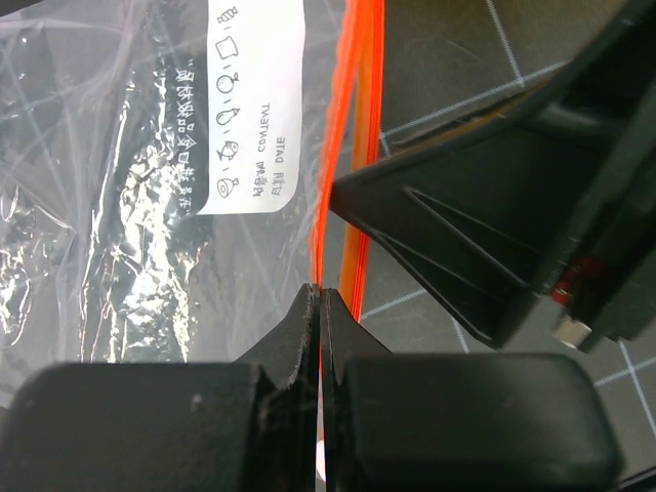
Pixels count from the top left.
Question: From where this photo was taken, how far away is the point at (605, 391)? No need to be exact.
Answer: 0.28 m.

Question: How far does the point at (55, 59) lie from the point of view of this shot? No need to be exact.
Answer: 0.27 m.

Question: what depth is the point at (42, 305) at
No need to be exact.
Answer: 0.27 m.

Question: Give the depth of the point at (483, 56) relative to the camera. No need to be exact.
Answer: 0.27 m.

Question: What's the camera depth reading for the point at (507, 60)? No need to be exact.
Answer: 0.27 m.

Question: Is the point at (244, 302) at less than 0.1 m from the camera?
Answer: No.

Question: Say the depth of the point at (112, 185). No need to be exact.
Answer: 0.27 m.

